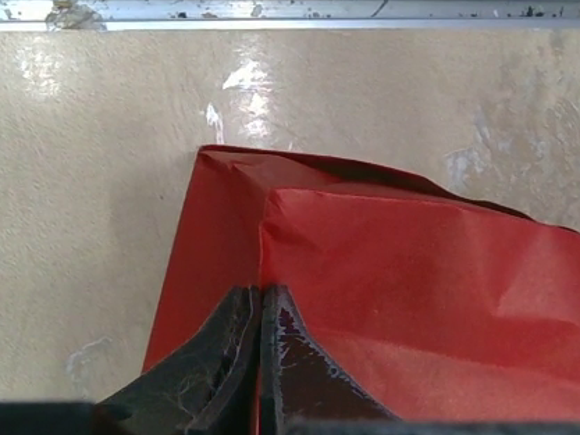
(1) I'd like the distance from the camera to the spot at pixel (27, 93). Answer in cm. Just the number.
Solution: 18.4
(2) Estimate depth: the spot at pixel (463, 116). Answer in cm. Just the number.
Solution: 24.5
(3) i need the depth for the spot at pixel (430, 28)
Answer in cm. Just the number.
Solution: 23.5
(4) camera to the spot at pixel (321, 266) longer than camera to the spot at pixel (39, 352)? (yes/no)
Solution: No
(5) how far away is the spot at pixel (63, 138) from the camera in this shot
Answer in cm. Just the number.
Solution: 19.0
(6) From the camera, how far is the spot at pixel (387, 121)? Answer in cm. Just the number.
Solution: 23.2
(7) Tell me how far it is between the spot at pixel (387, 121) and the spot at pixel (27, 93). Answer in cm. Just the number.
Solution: 12.9
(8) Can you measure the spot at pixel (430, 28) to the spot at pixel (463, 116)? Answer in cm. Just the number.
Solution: 3.8
